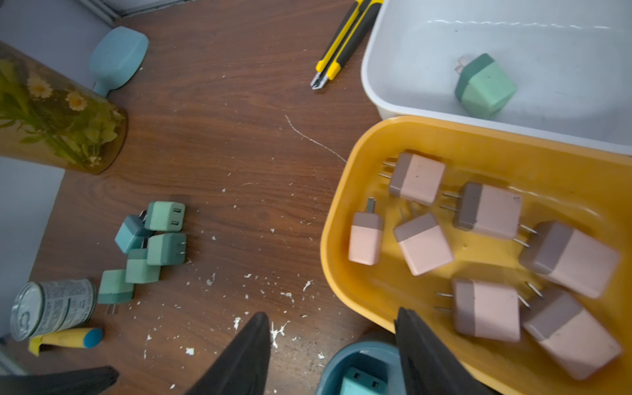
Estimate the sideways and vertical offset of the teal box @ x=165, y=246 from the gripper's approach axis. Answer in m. left by 0.238 m; down by 0.116 m
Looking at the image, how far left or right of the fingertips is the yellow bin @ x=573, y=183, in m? right by 0.198 m
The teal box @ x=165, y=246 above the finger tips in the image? yes
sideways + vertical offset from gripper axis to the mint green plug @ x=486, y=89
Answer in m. right by 0.147 m; up by 0.081 m
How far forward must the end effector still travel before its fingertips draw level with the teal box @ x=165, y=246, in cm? 19.8 cm
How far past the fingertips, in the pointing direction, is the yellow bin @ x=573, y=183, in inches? 4.1 in
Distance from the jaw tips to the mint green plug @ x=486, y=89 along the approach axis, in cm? 16.6 cm
